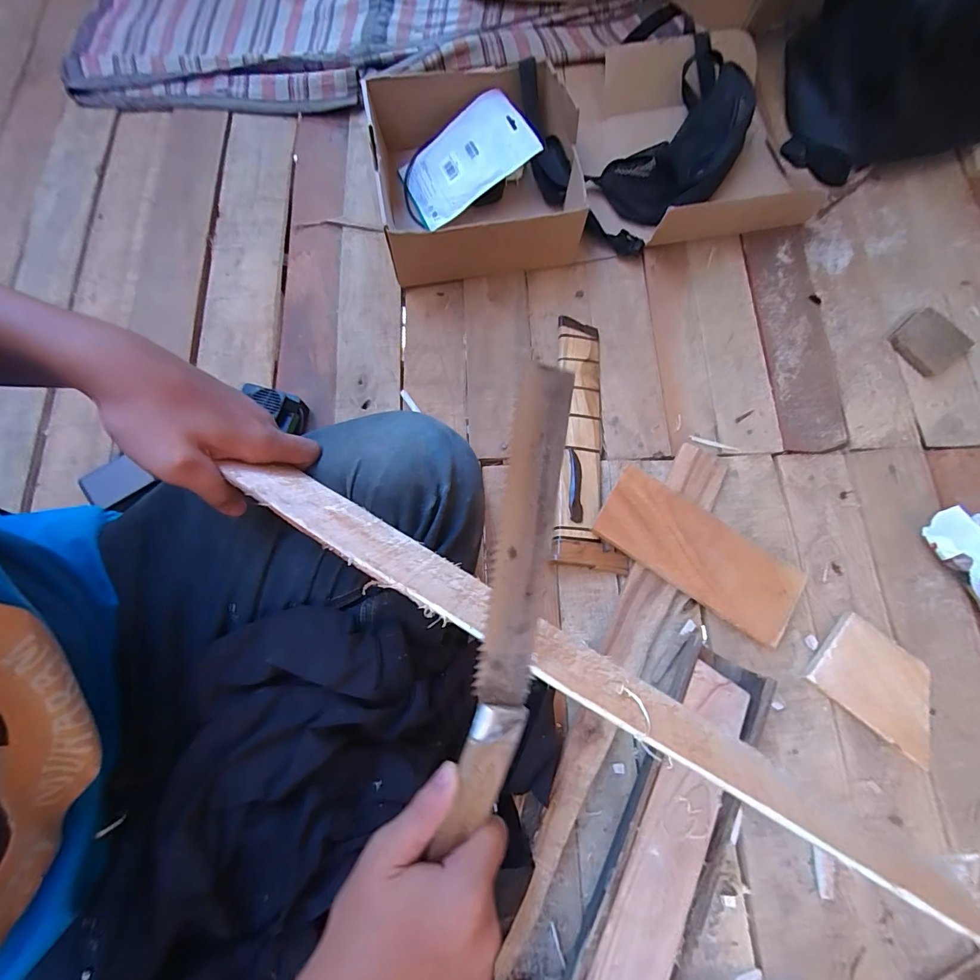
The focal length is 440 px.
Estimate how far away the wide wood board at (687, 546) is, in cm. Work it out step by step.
Edges: (608, 496), (791, 616)
Actual span ≈ 25.0 cm
Span in the image = √((791 − 608)² + (616 − 496)²) = 219 px
Distance = focal length × actual span ÷ span in the image = 440 × 25.0 ÷ 219 = 50.2 cm
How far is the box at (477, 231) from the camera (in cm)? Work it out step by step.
Edges: (465, 71), (495, 276)
Actual span ≈ 29.1 cm
Span in the image = √((495 − 465)² + (276 − 71)²) = 207 px
Distance = focal length × actual span ÷ span in the image = 440 × 29.1 ÷ 207 = 61.9 cm
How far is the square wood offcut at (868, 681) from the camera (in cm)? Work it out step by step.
Edges: (809, 664), (930, 756)
Actual span ≈ 16.8 cm
Span in the image = √((930 − 809)² + (756 − 664)²) = 152 px
Distance = focal length × actual span ÷ span in the image = 440 × 16.8 ÷ 152 = 48.6 cm
